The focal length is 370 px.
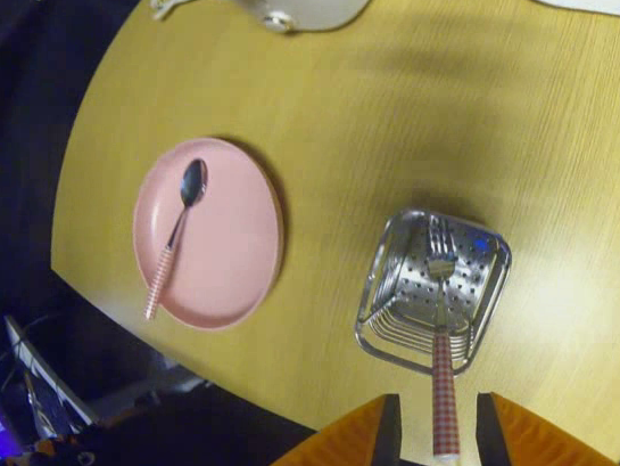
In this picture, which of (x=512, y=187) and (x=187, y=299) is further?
(x=187, y=299)

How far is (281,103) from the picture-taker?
0.36 metres

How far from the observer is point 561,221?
23.6 cm

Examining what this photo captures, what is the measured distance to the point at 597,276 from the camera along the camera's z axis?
22.1cm

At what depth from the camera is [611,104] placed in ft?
0.71

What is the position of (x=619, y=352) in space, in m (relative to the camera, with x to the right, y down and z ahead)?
(0.243, 0.113, 0.210)

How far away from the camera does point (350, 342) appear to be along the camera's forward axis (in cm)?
32.3

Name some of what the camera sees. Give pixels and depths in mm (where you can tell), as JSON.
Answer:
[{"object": "pink plate", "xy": [229, 256], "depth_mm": 379}, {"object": "table", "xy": [589, 209], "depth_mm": 225}, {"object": "wire cutlery holder", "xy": [431, 289]}, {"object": "spoon", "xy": [162, 270], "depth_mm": 412}, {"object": "fork", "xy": [445, 367]}]

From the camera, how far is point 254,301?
0.35m

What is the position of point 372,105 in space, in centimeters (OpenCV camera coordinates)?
(4.9, -13.2, 31.6)

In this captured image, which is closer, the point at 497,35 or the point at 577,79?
the point at 577,79

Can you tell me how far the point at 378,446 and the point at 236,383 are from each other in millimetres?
337

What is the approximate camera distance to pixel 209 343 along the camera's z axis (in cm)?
40.7

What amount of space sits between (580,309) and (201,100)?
46.8 cm

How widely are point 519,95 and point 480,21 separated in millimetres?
102

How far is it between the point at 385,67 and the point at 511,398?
36.1 centimetres

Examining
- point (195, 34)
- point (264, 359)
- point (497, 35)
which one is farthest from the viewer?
point (195, 34)

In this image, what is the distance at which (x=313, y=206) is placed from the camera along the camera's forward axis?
0.34 meters
